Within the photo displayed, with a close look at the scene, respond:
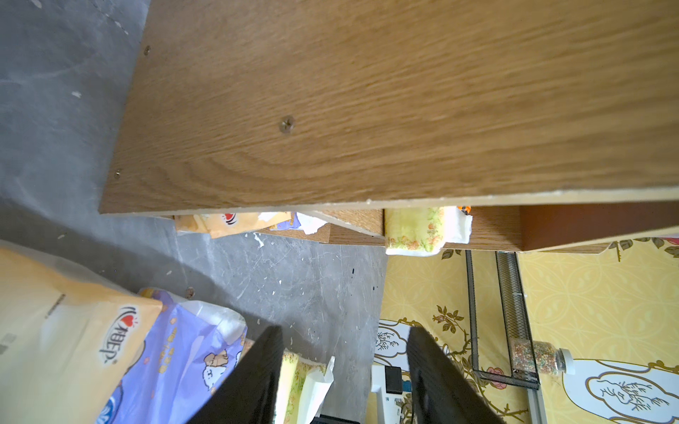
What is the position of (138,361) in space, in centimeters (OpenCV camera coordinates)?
(-12.8, 9.2, 14.9)

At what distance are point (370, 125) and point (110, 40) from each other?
8.88 inches

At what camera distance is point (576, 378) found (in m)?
0.587

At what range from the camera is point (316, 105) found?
100 mm

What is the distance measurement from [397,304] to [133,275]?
79.8 cm

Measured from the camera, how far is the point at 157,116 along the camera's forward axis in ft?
0.523

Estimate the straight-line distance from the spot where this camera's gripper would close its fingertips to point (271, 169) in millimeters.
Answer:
73

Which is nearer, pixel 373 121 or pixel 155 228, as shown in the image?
pixel 373 121

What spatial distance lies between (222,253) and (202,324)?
3.33 inches

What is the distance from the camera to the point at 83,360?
12.6cm

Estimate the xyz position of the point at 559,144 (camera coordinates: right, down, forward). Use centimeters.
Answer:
(5.7, -1.5, 6.2)

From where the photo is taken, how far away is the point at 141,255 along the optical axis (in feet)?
0.634

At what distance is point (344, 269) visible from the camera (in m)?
0.545

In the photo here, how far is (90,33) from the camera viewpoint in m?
0.169

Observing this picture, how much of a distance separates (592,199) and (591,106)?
2.2 centimetres

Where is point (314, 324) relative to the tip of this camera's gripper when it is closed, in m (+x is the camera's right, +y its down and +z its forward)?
(-0.047, 0.148, 0.327)

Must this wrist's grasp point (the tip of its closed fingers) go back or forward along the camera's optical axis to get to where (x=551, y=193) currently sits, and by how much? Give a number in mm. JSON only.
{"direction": "back", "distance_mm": 35}

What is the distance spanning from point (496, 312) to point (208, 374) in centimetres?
81.0

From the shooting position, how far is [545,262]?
75.5 cm

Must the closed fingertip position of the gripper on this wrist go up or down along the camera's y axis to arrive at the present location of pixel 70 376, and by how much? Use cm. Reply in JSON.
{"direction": "down", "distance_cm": 3.2}

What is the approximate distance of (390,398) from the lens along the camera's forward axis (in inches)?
13.12

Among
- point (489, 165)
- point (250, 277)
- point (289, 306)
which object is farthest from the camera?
point (289, 306)

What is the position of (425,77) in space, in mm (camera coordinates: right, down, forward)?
(29, -41, 81)

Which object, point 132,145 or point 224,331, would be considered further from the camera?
point 224,331

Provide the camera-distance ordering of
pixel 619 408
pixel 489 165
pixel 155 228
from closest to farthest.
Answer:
pixel 489 165 < pixel 155 228 < pixel 619 408

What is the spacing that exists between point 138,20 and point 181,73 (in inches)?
3.75

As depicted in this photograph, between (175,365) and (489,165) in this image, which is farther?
(175,365)
